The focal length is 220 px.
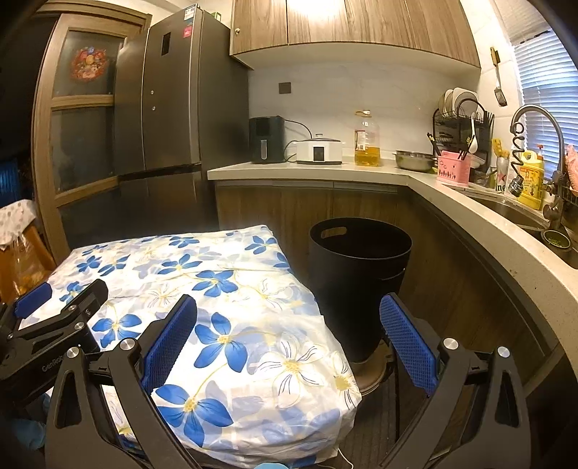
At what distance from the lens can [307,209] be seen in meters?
1.048

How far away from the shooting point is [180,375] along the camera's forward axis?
23.4cm

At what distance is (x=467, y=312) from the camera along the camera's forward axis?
34.0 cm

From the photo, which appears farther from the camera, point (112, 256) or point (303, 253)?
point (303, 253)

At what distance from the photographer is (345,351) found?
47.3cm

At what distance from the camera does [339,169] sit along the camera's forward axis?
0.955 metres

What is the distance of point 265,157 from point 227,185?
31.7cm

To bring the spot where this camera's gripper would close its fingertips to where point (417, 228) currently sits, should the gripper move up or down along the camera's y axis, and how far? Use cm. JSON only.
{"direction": "up", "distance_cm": 6.8}

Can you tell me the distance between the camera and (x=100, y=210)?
110.0cm

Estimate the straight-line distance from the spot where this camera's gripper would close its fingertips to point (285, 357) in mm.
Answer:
186

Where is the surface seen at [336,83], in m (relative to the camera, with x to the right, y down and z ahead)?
(0.330, -1.038, 1.236)

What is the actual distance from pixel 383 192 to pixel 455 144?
0.749 meters

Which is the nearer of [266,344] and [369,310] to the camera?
[266,344]

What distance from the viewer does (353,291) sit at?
386 mm

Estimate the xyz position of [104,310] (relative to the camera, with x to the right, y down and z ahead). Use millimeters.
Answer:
(-351, 141, 301)

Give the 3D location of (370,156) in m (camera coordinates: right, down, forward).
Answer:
(0.477, -0.466, 1.173)

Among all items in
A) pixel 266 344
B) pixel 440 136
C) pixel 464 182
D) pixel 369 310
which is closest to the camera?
pixel 266 344

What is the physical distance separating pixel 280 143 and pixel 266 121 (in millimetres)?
170

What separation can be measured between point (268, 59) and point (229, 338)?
1.559 metres

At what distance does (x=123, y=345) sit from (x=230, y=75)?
1504 millimetres

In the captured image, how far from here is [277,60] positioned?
1146 mm

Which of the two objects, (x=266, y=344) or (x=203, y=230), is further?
(x=203, y=230)

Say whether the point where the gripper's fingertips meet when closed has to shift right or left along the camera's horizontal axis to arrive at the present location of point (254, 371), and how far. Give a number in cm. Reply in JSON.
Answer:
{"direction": "left", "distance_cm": 4.4}

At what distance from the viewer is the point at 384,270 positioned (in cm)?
36.3

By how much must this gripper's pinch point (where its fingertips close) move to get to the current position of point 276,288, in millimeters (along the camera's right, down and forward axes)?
(-23, 63, 291)

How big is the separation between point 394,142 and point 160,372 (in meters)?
1.598

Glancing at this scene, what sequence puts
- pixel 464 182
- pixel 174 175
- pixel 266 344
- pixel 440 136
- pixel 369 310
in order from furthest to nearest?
pixel 440 136 > pixel 174 175 > pixel 464 182 > pixel 369 310 > pixel 266 344
